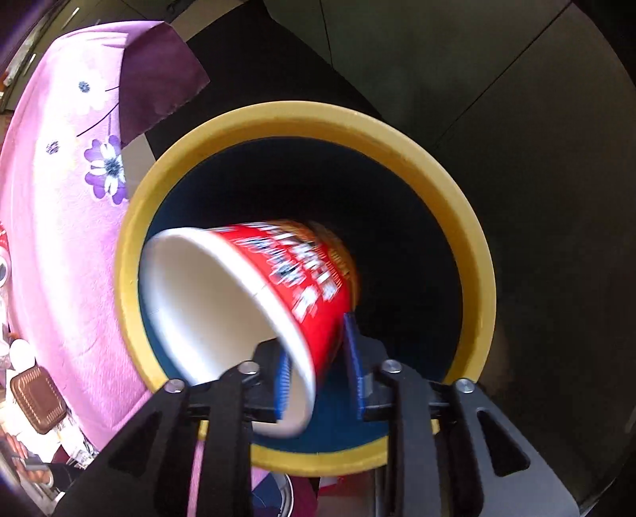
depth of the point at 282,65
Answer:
Roughly 24.7 inches
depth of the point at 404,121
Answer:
Roughly 18.2 inches
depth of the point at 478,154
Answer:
Roughly 11.8 inches
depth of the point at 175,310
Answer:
Roughly 4.9 inches
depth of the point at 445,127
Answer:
Roughly 13.2 inches
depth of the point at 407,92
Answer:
Roughly 14.1 inches
